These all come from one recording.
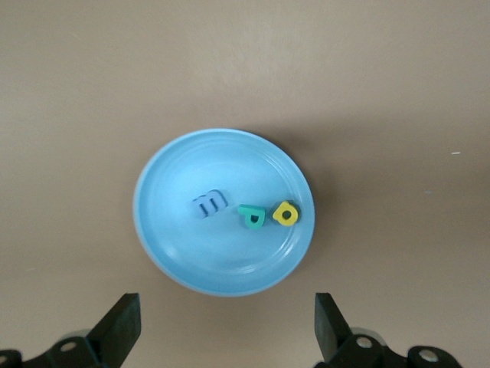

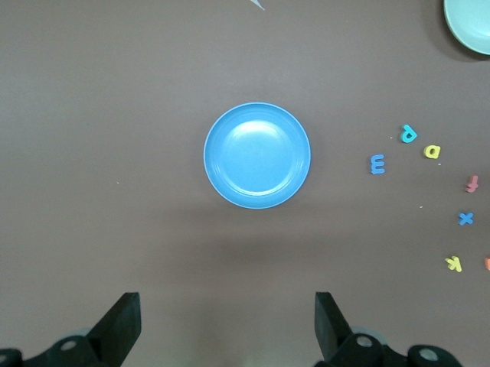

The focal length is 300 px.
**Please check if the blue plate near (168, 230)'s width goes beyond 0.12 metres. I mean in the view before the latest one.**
yes

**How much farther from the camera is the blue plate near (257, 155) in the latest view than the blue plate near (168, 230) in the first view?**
0.22 metres

